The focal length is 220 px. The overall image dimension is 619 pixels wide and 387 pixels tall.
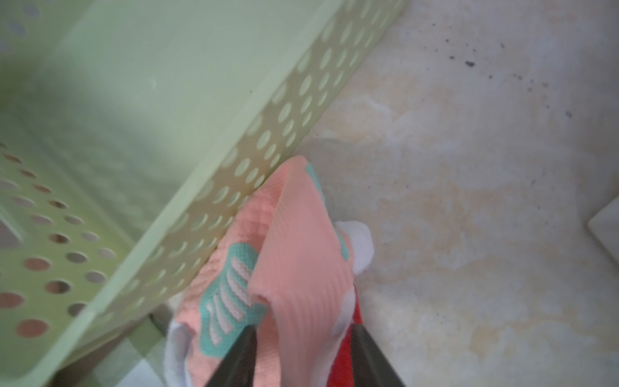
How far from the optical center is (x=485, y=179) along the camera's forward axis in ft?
0.460

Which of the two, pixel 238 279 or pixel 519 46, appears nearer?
pixel 238 279

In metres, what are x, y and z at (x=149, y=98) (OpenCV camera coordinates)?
(-0.112, -0.071, 0.156)

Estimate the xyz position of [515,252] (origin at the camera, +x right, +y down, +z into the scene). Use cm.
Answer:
(13.2, 2.7, 13.5)

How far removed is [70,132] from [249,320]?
7.16 inches

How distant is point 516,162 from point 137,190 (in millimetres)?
255

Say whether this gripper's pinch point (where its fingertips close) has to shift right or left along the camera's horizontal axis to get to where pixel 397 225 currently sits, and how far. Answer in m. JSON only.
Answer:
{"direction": "right", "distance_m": 0.059}

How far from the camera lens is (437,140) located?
0.474ft

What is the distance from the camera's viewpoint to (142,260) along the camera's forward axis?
0.069 metres

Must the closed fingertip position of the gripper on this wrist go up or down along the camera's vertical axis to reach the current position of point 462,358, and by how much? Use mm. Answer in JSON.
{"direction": "down", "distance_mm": 36}

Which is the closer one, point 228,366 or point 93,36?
point 228,366

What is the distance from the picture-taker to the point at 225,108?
15.3 centimetres

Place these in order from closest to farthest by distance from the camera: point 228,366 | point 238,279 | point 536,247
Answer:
point 228,366 < point 238,279 < point 536,247

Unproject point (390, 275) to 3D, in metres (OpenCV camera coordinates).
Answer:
(0.055, 0.041, 0.139)

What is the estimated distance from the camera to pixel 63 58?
0.522ft

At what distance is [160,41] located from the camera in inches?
6.23

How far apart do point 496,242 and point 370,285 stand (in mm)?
83

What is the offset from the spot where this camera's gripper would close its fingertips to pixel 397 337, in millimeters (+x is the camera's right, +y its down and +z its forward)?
(57, 26, 40)

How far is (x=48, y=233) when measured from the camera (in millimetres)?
118

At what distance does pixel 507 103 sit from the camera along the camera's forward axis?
0.472 ft

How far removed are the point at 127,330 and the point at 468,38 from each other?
0.970 feet

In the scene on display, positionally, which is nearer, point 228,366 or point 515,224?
point 228,366

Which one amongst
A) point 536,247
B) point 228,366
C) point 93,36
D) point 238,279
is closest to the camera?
point 228,366

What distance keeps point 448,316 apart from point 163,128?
0.222 m

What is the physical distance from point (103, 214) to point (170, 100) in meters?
0.088

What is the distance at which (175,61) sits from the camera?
0.157 metres

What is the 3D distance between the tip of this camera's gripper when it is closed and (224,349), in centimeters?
4.1
